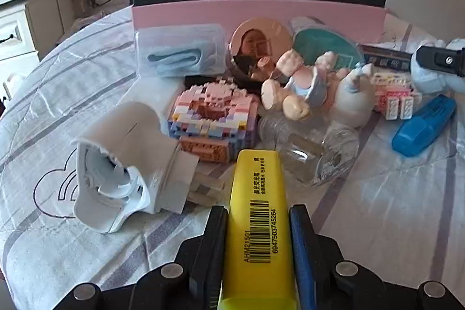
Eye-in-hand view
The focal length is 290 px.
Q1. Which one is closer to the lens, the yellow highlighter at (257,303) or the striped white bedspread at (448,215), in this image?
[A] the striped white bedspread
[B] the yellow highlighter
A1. [B]

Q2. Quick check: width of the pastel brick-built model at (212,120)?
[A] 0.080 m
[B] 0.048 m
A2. [B]

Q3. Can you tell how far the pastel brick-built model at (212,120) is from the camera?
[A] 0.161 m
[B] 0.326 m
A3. [A]

